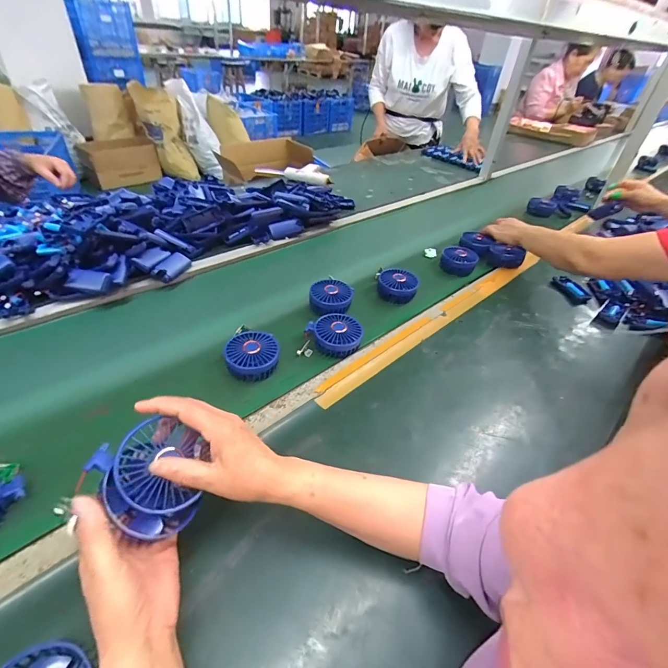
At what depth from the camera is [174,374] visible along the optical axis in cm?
58.4

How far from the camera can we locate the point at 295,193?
96.6cm

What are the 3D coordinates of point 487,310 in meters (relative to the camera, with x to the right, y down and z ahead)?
(0.326, -0.049, 0.776)

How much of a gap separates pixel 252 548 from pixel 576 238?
0.765 m

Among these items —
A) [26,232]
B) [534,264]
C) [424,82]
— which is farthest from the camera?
[424,82]

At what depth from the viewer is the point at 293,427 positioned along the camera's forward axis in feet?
1.685

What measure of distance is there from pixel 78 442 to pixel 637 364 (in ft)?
3.167

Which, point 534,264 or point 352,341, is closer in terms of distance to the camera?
point 352,341

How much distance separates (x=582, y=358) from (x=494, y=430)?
304 millimetres

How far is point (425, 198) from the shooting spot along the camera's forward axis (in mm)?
1218

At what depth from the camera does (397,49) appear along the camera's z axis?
4.820 feet

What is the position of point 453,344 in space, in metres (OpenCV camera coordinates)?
(0.224, 0.019, 0.685)

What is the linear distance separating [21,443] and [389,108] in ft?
5.836

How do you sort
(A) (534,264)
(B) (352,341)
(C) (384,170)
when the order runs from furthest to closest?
(C) (384,170), (A) (534,264), (B) (352,341)

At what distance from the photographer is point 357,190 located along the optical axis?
1248 millimetres

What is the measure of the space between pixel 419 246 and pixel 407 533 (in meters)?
1.149

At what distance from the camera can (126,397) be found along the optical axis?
1.758ft

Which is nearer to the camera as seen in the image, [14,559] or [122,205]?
[14,559]

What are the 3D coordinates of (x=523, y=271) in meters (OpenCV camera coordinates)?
(0.458, -0.151, 0.879)

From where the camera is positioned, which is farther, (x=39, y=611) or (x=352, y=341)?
(x=352, y=341)

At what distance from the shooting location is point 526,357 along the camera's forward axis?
0.693 metres

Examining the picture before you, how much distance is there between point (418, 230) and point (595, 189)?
745 millimetres

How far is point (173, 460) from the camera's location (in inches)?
12.81
